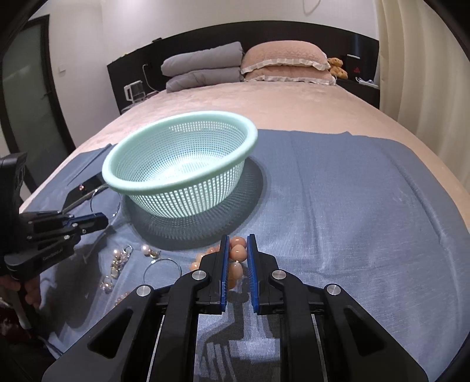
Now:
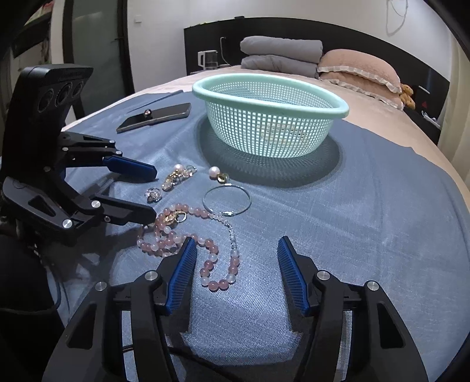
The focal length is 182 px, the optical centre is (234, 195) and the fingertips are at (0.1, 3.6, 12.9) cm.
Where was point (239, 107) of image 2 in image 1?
[148, 193]
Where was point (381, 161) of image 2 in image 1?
[312, 167]
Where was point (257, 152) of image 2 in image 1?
[178, 215]
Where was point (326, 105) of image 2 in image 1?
[237, 132]
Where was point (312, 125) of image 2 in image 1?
[221, 178]
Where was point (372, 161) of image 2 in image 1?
[302, 172]
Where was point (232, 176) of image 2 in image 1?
[162, 247]
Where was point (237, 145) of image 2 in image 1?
[159, 215]
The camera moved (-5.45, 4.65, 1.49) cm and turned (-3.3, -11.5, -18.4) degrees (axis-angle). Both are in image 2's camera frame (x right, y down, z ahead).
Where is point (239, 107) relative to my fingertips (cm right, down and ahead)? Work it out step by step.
Match in image 1: (148, 193)
Lens distortion: too large to triangulate
Depth ≈ 14.6 cm
Right of the camera ≈ 0.5 cm
Down from the camera ≈ -7.8 cm
Offset = (right, down, depth) − fingertips = (0.5, -7.8, 14.6) − (0.1, 3.6, 12.9) = (0.4, -11.4, 1.7) cm
Between the fingers? no
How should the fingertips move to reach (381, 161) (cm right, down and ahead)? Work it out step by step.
Match in image 1: (312, 167)
Lens distortion: too large to triangulate
Depth ≈ 21.5 cm
Right of the camera ≈ 23.5 cm
Down from the camera ≈ -5.5 cm
Offset = (right, down, depth) − fingertips = (23.5, -5.5, 21.5) − (0.1, 3.6, 12.9) = (23.4, -9.1, 8.6) cm
Between the fingers? no
